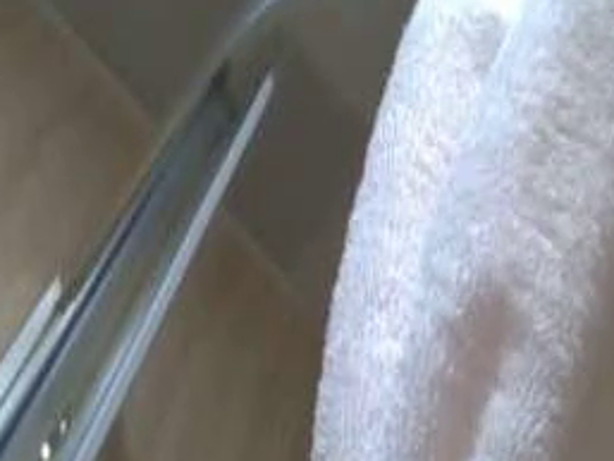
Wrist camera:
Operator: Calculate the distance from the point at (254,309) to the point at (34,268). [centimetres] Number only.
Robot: 37.9
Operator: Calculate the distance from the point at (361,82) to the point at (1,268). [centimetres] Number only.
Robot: 54.6
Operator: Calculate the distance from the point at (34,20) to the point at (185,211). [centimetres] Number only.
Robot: 79.8
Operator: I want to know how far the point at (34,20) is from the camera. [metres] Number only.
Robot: 1.331
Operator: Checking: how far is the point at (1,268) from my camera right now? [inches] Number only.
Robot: 41.9
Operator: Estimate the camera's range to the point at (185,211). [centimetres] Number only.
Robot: 65.4
